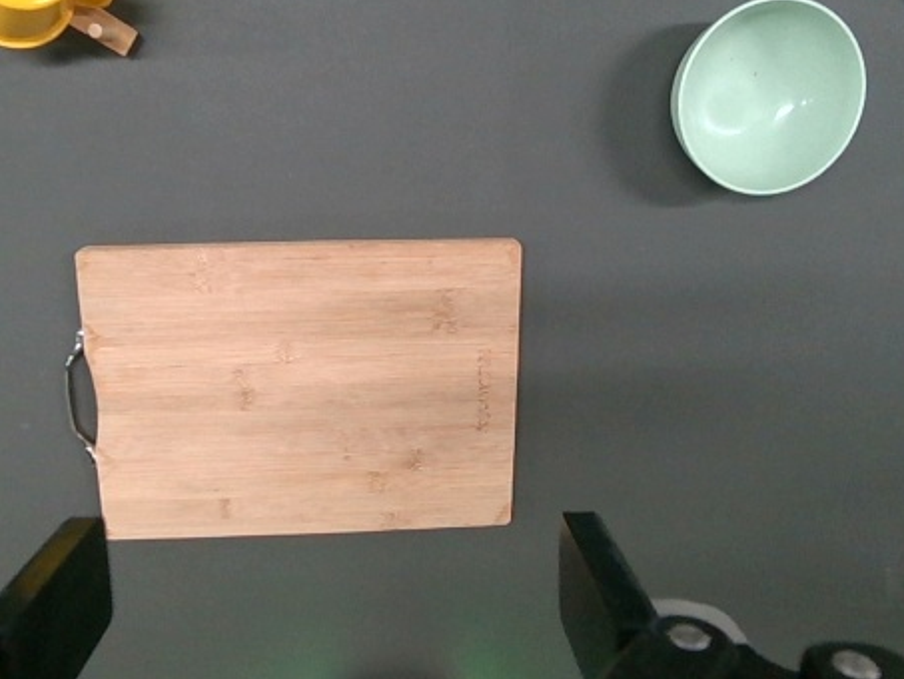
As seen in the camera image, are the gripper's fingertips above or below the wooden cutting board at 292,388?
below
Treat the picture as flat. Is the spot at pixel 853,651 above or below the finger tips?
below
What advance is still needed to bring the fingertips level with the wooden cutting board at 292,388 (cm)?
43.5 centimetres
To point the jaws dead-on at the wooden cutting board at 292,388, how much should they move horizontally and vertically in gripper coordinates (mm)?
63 millimetres to the left; 67 millimetres down
